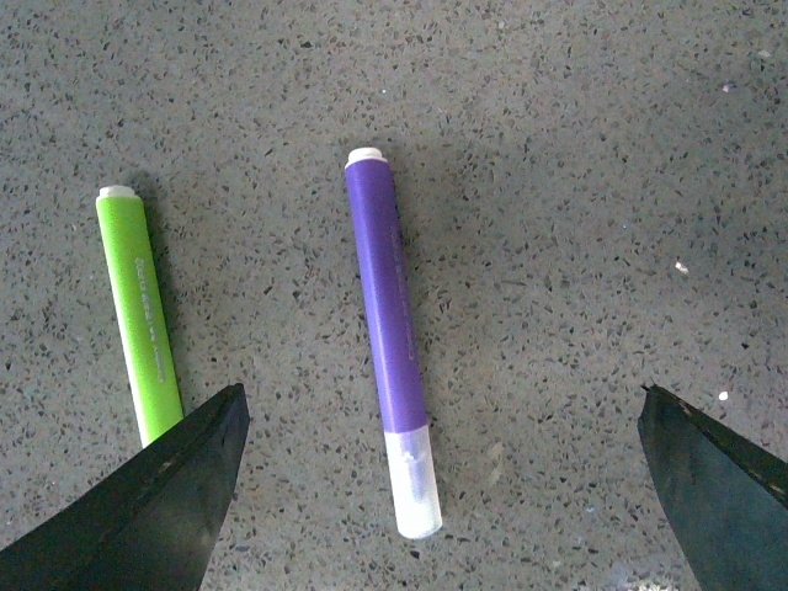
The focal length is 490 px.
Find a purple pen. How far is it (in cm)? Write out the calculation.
Position in the image: (367, 172)
Opposite edges: (364, 148), (422, 537)
Apparent span = √((422 - 364)² + (537 - 148)²) = 393 px
Physical span ≈ 13.2 cm
Distance = focal length · physical span / apparent span = 490 · 13.2 / 393 = 16.5 cm
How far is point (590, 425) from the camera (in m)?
0.164
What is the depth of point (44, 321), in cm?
19.0
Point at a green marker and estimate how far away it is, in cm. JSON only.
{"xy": [121, 212], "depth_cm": 17.6}
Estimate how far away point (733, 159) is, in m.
0.164
